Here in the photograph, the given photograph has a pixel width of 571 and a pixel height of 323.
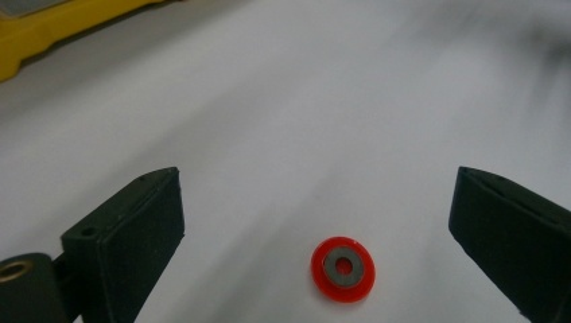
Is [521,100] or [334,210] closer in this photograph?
[334,210]

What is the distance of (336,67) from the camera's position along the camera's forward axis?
0.224m

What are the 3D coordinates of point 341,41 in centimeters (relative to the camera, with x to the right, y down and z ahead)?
(4.7, -10.2, 24.5)

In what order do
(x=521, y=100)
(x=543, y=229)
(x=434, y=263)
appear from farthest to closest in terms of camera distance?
(x=521, y=100)
(x=434, y=263)
(x=543, y=229)

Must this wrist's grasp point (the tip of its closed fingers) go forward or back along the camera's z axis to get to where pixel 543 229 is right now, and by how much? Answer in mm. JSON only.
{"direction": "back", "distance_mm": 48}

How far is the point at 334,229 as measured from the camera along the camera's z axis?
14.9cm

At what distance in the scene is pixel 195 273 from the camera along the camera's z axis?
13.2cm

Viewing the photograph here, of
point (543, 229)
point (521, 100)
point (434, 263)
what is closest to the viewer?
point (543, 229)

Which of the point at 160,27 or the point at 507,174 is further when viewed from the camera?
the point at 160,27

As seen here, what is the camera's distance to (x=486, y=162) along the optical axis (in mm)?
184

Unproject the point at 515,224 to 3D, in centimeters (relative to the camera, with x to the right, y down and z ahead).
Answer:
(5.7, 1.6, 7.2)

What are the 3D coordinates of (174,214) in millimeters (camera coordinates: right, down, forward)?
(-31, 15, 82)

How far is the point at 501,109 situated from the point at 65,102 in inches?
11.73

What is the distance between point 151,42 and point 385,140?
0.188 metres

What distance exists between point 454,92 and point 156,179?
0.223 m

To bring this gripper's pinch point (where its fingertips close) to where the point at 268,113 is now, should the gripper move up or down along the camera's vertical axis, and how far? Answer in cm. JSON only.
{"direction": "up", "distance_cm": 3.9}

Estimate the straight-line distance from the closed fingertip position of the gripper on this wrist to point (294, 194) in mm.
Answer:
47

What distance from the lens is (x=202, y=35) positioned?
233 millimetres

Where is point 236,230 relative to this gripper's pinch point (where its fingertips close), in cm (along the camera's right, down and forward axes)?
(-3.4, 2.7, 3.1)

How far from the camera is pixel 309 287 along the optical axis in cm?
13.3

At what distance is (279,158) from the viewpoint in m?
0.172

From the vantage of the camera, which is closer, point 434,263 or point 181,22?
point 434,263

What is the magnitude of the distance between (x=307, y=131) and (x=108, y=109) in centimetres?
12.6

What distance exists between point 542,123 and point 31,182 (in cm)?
32.3

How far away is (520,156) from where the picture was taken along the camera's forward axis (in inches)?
7.41

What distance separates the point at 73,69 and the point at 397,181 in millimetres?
226

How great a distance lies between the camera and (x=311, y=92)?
0.676 feet
